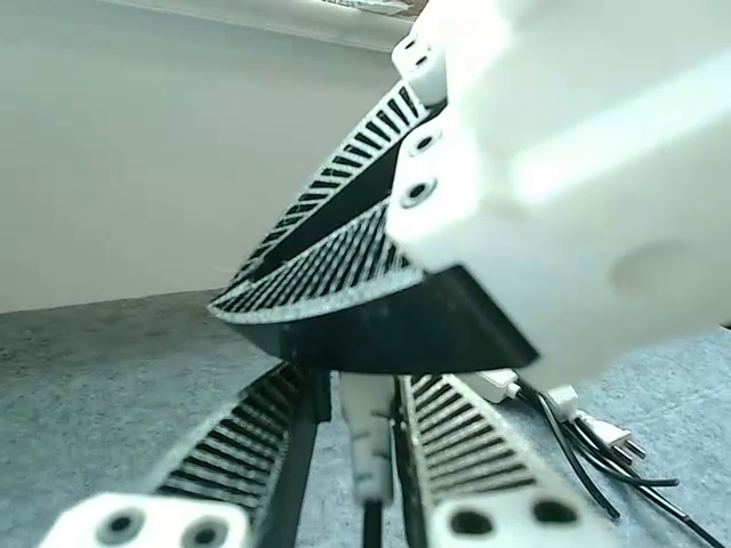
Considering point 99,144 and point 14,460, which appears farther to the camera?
point 99,144

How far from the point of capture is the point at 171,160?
43.3 cm

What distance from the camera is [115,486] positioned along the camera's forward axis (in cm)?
28.7

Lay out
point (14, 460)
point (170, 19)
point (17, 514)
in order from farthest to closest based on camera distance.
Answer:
point (170, 19) > point (14, 460) > point (17, 514)

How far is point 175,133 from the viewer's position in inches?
16.79

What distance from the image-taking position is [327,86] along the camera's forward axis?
476 mm

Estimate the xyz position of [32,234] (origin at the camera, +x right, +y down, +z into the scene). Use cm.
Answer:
(-25.8, -3.0, 40.1)

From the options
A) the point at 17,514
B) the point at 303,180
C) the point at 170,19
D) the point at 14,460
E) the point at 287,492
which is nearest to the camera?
the point at 287,492

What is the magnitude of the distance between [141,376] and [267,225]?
181 millimetres

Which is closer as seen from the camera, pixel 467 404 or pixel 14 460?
pixel 467 404

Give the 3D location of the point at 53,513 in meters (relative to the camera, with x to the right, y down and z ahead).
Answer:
(-0.161, 0.124, 0.265)

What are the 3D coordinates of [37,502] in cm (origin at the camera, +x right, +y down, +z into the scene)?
(-17.2, 12.0, 26.9)

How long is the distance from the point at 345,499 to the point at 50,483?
0.534ft

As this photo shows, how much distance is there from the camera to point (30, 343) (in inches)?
15.94

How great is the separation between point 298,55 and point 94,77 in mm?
164

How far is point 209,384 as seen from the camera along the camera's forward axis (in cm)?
38.9

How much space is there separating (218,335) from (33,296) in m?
0.147

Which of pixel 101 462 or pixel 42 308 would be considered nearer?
pixel 101 462

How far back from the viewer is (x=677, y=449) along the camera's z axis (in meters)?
0.398

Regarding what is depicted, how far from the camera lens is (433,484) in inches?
3.31

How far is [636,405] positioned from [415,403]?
0.424 m

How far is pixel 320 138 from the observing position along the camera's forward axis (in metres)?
0.492

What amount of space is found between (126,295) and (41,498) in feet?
0.686
